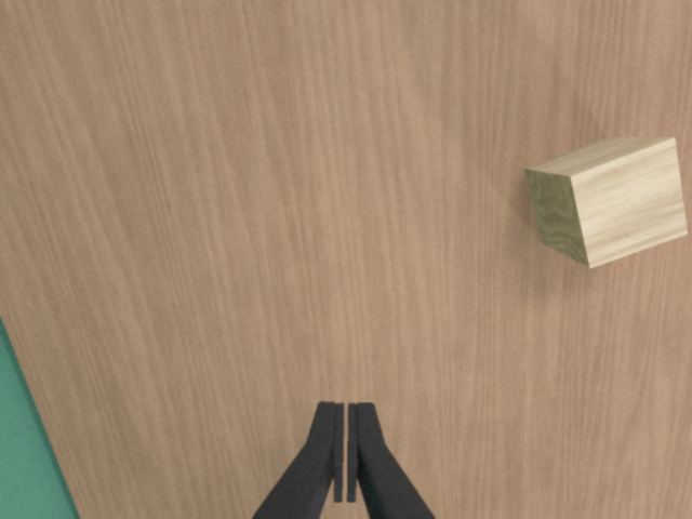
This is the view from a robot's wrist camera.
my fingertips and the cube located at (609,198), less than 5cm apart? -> no
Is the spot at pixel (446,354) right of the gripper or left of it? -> right
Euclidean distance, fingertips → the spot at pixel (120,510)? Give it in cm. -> about 16.7cm
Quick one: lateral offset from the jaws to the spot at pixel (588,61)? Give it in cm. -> right 8.9cm
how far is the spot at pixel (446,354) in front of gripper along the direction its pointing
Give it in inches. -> about 2.5in
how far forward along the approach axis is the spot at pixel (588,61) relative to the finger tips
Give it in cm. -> about 6.8cm
